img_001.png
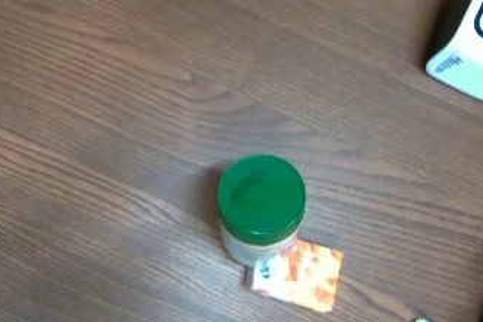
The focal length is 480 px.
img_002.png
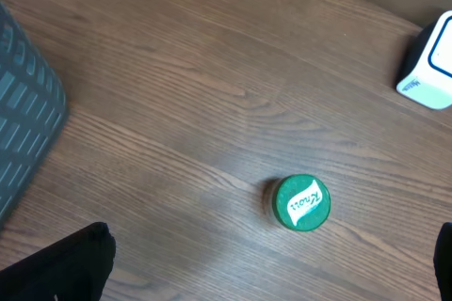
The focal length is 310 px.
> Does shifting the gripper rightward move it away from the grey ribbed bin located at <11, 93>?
Yes.
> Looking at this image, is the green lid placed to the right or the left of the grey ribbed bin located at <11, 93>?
Right.
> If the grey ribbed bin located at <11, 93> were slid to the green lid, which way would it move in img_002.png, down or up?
Down.
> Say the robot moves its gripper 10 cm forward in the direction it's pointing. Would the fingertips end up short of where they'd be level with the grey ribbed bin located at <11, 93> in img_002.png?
Yes.
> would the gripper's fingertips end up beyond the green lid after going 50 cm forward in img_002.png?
Yes.
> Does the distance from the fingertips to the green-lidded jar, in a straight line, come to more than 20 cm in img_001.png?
Yes.
